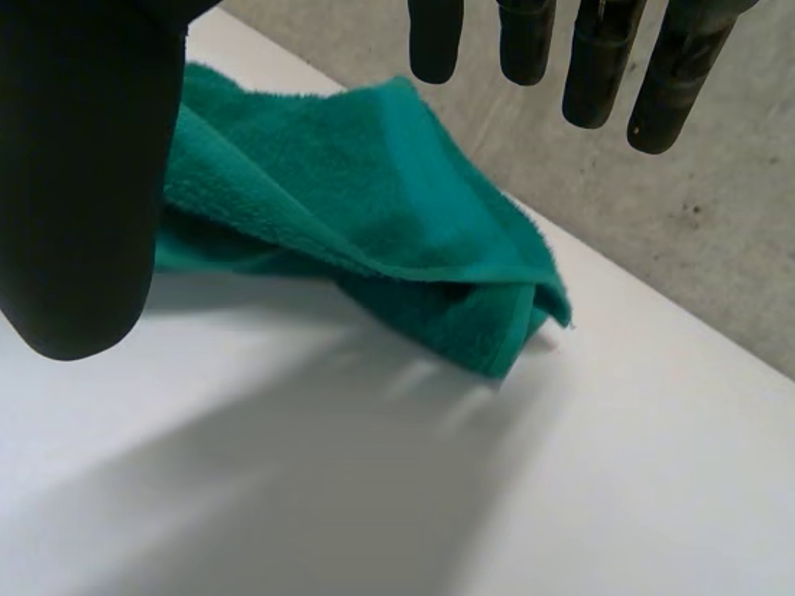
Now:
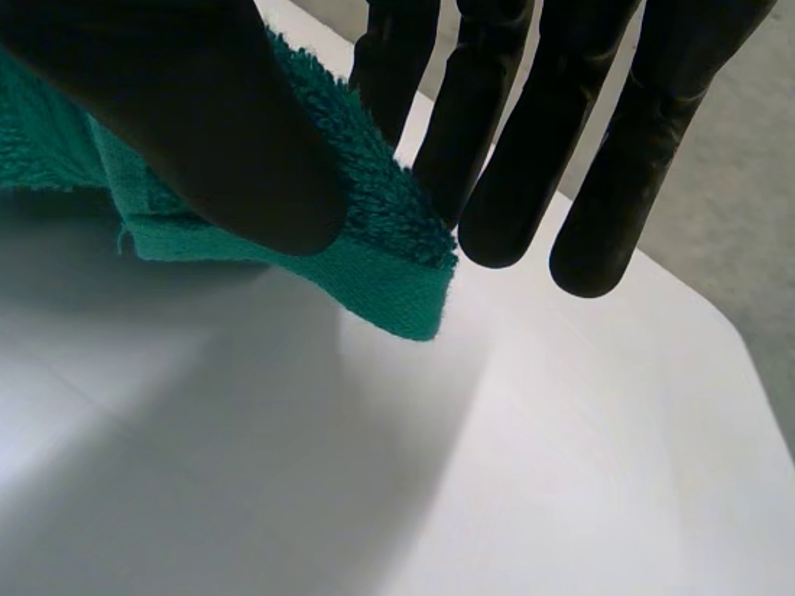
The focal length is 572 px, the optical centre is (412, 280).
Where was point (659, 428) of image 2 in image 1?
out of view
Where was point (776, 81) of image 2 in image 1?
out of view
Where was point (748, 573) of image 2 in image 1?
out of view
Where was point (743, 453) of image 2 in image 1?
out of view
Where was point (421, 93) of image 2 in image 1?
[647, 285]
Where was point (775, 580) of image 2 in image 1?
out of view
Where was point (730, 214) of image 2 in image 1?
out of view
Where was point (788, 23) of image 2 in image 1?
out of view
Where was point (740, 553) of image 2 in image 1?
out of view
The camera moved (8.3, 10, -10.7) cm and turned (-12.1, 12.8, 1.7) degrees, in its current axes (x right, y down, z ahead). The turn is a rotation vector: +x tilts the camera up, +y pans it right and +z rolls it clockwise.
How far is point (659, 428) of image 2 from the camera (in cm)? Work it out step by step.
Same point in image 1: out of view, so can't triangulate
Estimated depth ~ 33.6 cm
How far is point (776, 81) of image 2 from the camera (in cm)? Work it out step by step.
Same point in image 1: out of view, so can't triangulate
Estimated depth ~ 54.3 cm
